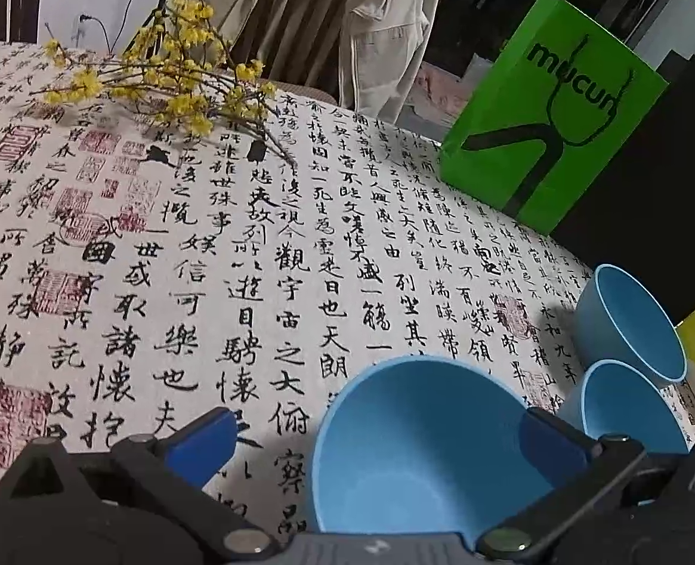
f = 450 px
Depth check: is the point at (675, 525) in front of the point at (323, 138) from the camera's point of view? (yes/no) yes
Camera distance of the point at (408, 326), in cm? approx. 35.6 centimeters
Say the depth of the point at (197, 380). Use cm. approx. 25.6 centimeters
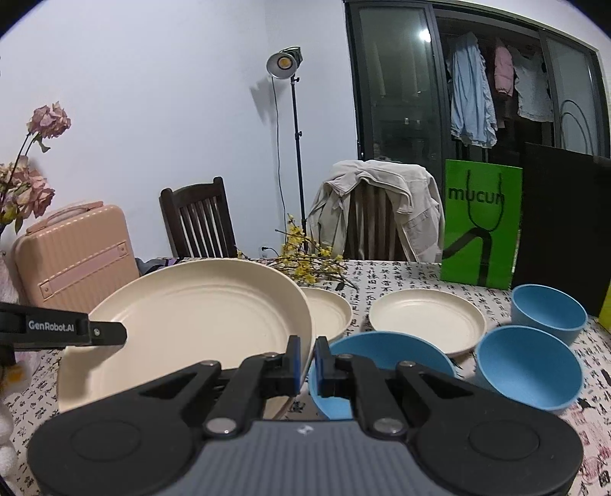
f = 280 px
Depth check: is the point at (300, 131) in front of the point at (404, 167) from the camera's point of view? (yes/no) no
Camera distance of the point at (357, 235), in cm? approx. 137.7 centimeters
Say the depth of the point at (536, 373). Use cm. approx. 27.3 centimeters
